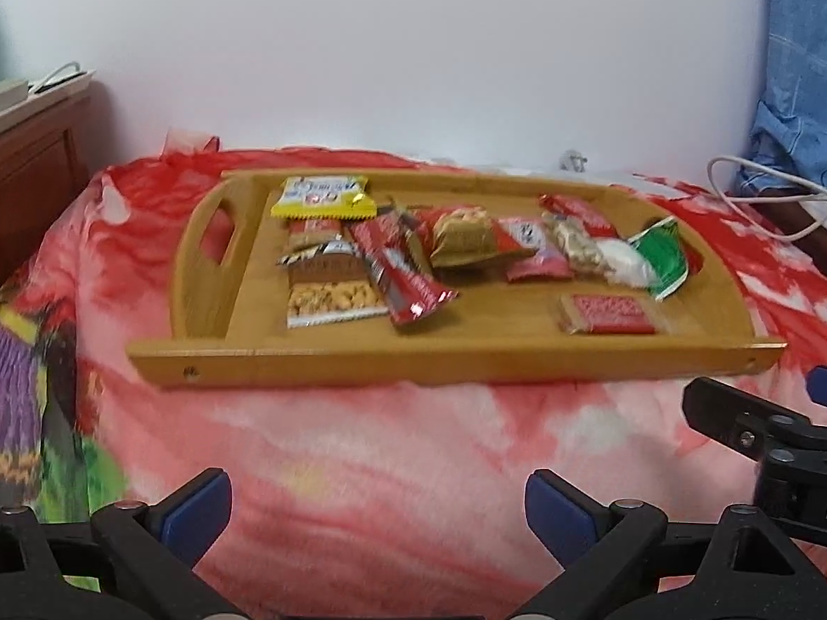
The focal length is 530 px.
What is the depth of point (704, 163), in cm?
67.0
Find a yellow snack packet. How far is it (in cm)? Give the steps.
Position in the image: (324, 195)
Endpoints: (280, 198), (370, 198)
Size in pixels = 370 - 280 = 90 px
True size ≈ 6.6 cm
Distance from the camera = focal length · true size / size in pixels = 530 · 6.6 / 90 = 38.9 cm
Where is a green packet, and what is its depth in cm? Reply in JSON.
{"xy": [660, 246], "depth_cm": 33.3}
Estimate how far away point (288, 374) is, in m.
0.242
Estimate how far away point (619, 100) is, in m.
0.616
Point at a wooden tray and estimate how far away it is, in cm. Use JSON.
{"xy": [215, 303], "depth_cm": 27.6}
